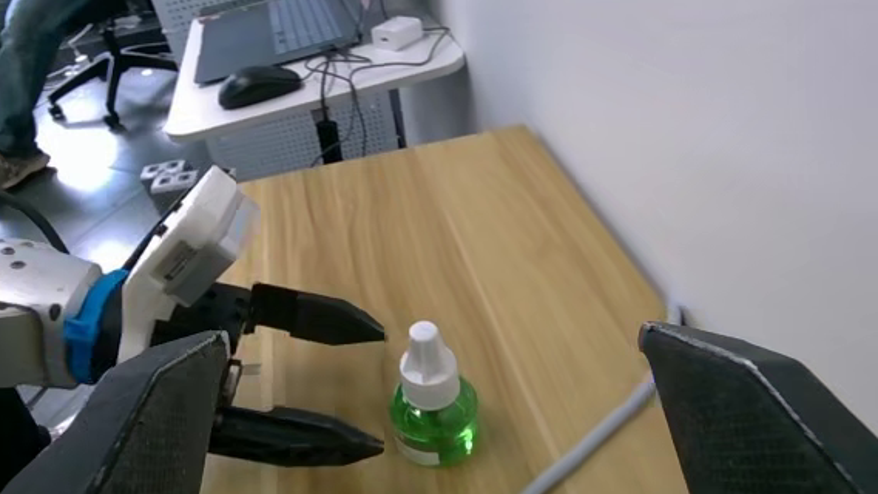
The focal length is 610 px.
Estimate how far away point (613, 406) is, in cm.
31.0
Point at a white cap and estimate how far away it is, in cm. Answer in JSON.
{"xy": [431, 372], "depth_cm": 27.1}
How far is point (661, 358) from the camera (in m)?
0.10
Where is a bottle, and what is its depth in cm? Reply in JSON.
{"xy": [434, 406], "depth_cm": 28.0}
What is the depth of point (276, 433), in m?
0.26
